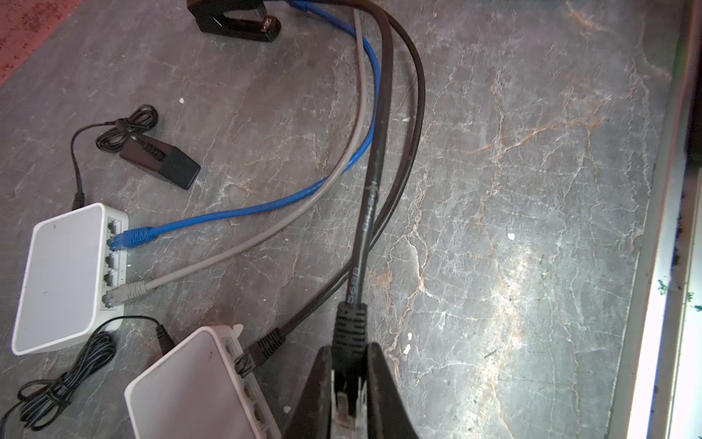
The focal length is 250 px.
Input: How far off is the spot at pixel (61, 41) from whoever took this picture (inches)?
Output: The depth is 13.5 inches.
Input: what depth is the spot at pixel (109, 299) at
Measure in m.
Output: It's 0.194 metres away.
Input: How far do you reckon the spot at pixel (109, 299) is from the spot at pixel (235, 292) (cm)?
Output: Best guess: 9.8 centimetres.
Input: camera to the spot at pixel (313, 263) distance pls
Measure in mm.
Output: It's roughly 197 millimetres from the lens.
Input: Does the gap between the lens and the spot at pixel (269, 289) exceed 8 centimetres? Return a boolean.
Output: true
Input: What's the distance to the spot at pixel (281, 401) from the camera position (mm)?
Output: About 170 millimetres from the camera.
